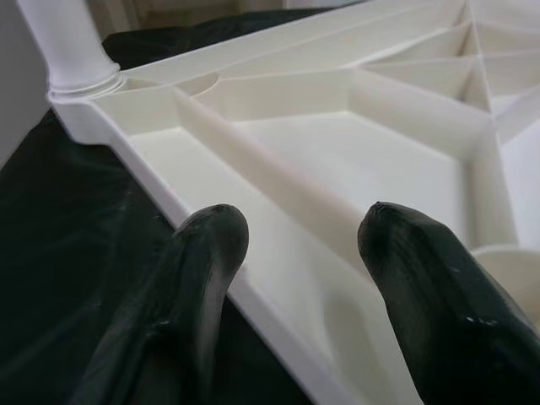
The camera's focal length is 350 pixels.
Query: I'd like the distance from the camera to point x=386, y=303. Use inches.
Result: 4 in
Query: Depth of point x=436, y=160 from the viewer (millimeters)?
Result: 195 mm
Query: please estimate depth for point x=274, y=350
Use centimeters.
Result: 11 cm
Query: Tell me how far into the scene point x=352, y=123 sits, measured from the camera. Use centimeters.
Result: 23 cm
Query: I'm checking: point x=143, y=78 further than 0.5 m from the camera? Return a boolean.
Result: false
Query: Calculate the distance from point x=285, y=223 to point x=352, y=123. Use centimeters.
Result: 11 cm
